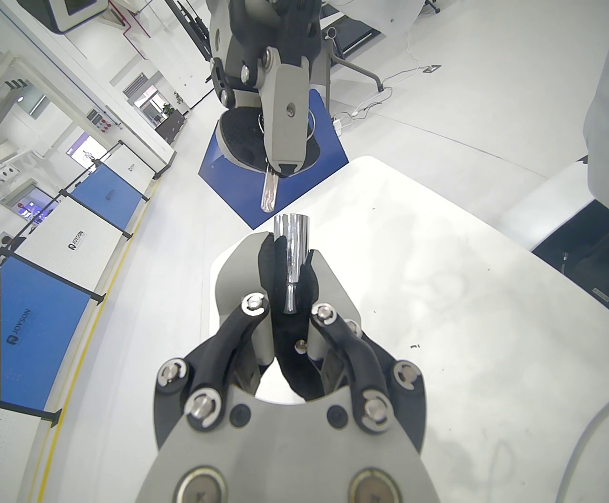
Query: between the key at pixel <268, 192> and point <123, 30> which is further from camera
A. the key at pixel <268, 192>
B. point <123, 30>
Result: B. point <123, 30>
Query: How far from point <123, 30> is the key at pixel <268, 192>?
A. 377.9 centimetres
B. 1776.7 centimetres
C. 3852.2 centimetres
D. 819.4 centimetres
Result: D. 819.4 centimetres
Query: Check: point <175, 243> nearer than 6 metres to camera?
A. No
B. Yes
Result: B. Yes
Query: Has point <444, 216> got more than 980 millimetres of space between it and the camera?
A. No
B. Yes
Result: A. No
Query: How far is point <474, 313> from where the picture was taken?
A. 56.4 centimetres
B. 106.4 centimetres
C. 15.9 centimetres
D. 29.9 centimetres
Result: D. 29.9 centimetres
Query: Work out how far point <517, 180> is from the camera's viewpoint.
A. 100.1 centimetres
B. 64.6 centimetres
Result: A. 100.1 centimetres
